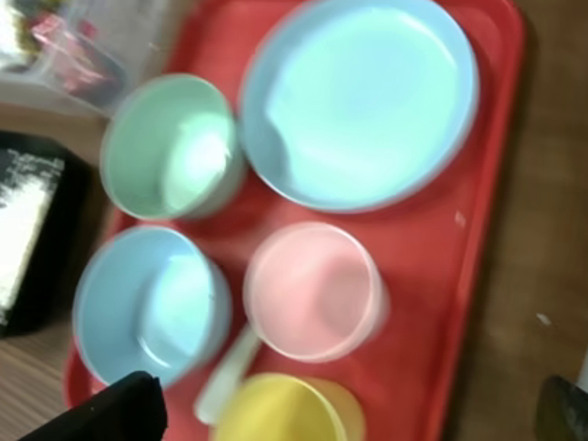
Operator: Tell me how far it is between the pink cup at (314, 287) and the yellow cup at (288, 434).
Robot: 4.7in
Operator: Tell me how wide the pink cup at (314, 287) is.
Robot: 3.0in
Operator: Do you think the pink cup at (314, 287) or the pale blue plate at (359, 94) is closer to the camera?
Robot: the pink cup
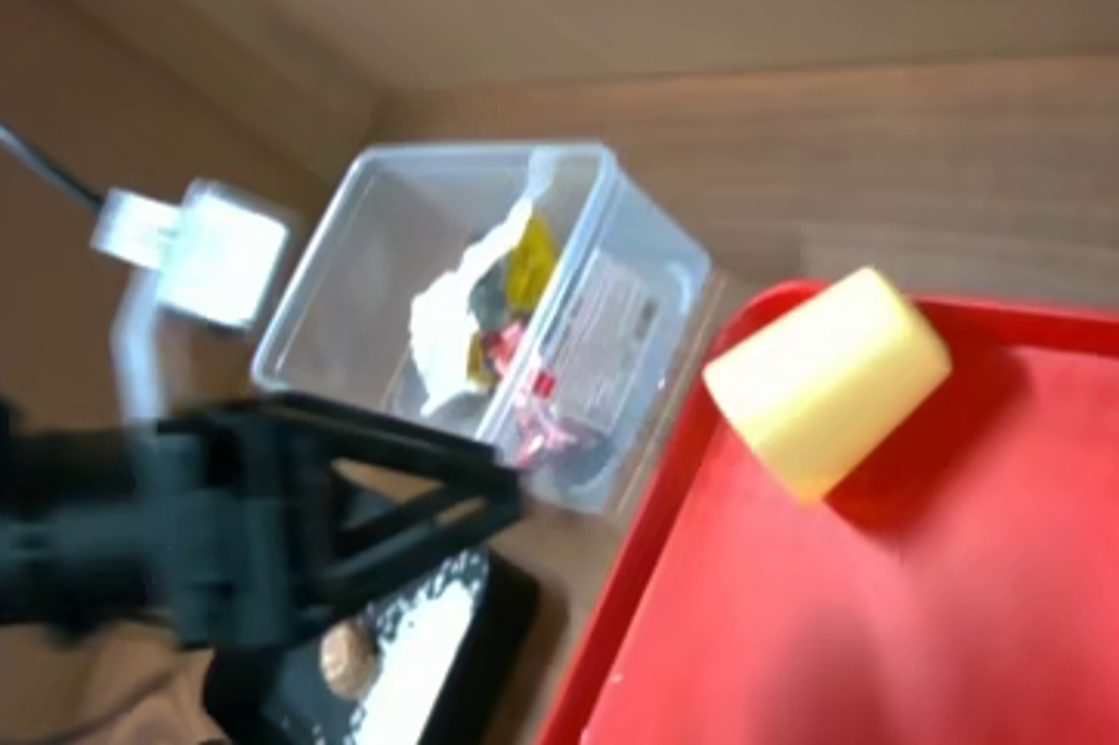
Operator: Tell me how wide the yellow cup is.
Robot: 3.3in
